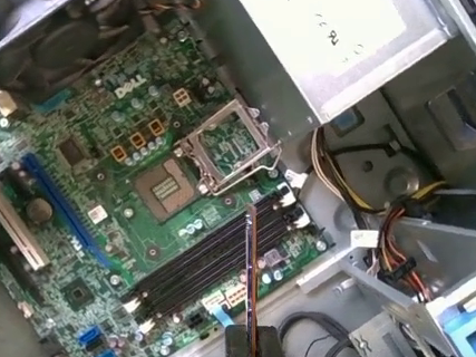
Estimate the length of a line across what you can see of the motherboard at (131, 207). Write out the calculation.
Physical span ≈ 24.8 cm
Edge pixels: (8, 289), (260, 123)
Span in the image = sqrt((260 - 8)^2 + (289 - 123)^2) = 302 px
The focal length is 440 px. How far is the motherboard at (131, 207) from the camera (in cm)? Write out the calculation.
Depth = focal length * physical span / span in the image = 440 * 24.8 / 302 = 36.1 cm
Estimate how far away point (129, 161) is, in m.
0.351
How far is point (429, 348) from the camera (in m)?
0.275
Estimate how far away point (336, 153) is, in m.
0.366
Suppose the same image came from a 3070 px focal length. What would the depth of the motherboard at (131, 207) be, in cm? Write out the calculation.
Depth = focal length * physical span / span in the image = 3070 * 24.8 / 302 = 252.1 cm
